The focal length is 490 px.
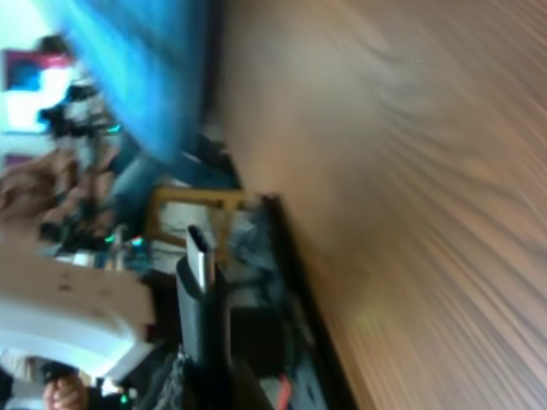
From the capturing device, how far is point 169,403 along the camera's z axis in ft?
0.228

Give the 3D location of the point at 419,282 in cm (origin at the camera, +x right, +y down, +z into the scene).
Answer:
(9.0, 4.8, 31.6)

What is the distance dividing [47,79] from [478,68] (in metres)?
2.864

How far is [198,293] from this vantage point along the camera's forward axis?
82 mm

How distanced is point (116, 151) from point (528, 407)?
200.1 cm

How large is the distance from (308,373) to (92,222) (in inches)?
59.97

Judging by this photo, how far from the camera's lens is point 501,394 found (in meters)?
0.261

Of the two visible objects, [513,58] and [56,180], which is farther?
[56,180]

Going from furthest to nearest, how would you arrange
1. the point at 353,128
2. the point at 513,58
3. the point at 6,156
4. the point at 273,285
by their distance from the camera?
the point at 6,156 > the point at 273,285 > the point at 353,128 > the point at 513,58

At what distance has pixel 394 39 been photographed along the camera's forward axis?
342 mm

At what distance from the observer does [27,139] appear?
296.6cm

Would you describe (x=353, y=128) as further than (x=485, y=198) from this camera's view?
Yes

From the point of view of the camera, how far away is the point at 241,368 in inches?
3.28

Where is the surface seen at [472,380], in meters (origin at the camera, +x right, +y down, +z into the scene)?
(0.107, 0.095, 0.278)

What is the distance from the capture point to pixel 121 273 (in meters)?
0.341

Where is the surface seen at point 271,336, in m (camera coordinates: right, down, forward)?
(-0.002, 0.106, 0.398)

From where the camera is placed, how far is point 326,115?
0.420 m

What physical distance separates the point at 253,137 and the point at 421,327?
31.1cm

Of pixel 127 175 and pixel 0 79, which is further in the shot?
pixel 0 79

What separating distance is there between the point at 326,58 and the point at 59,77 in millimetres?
2685

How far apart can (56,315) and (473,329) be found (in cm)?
23.9

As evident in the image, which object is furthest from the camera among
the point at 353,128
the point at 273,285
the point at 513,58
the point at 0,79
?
the point at 0,79

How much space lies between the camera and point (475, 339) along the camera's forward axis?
0.277 m
